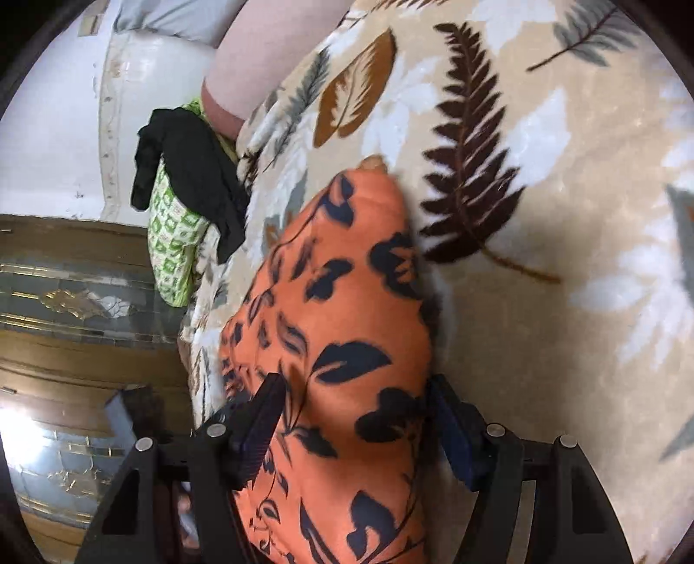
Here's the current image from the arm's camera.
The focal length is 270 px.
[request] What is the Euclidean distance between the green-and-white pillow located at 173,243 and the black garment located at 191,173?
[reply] 18.4cm.
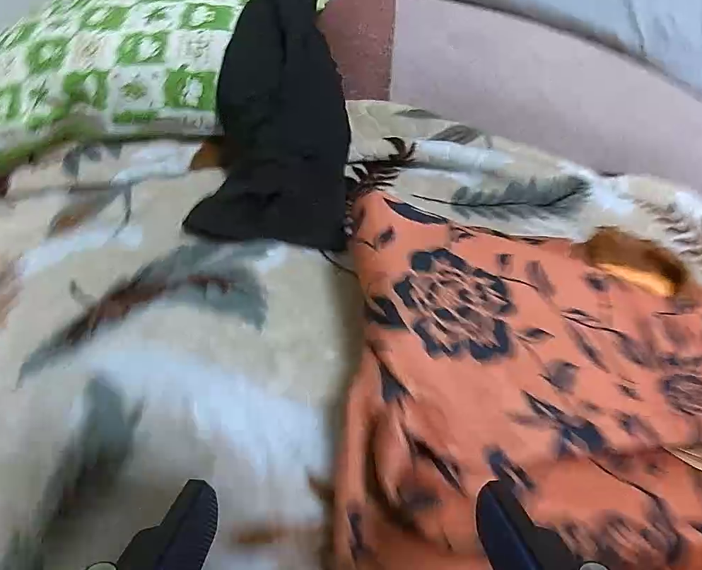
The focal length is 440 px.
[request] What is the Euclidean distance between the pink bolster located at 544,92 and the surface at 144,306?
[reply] 50.3cm.
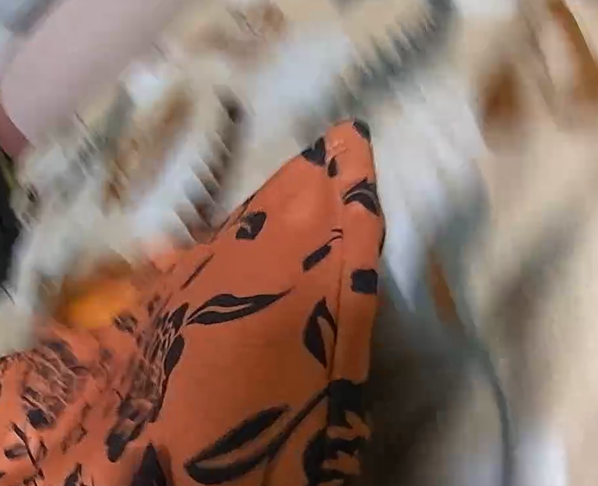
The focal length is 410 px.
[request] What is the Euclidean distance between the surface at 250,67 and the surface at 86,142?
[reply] 25.8cm.
